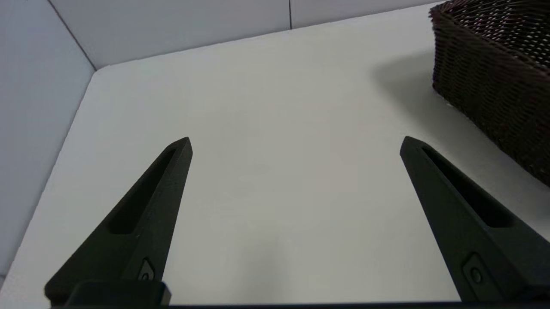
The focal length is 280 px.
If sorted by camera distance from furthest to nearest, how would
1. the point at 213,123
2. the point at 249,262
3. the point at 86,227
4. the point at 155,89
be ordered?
1. the point at 155,89
2. the point at 213,123
3. the point at 86,227
4. the point at 249,262

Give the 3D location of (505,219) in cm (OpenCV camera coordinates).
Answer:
(6.4, 1.7, 7.7)

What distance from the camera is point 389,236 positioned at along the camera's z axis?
273 millimetres

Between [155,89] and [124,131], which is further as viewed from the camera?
[155,89]

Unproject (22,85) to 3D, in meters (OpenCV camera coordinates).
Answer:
(-0.346, -0.099, 0.370)

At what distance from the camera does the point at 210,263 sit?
27.3cm

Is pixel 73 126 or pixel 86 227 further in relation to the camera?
pixel 73 126

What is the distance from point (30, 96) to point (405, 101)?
0.53 metres

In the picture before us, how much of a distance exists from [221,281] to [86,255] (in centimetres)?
21.7

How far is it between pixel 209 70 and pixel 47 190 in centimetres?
30.6

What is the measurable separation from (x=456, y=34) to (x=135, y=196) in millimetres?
371

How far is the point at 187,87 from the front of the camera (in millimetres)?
477

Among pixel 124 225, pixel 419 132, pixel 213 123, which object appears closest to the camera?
pixel 124 225

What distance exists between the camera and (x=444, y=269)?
0.25 meters

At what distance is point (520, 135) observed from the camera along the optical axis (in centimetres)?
29.0

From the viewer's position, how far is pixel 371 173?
0.32 m

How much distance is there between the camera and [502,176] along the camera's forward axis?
30.2cm

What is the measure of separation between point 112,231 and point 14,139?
1.284 ft

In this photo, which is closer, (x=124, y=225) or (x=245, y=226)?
(x=124, y=225)

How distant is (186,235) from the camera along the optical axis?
296mm

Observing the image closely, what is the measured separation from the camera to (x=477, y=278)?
0.244ft

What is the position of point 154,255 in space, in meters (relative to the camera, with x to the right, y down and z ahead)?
(-0.036, 0.028, 0.079)

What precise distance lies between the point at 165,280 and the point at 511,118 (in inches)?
15.50
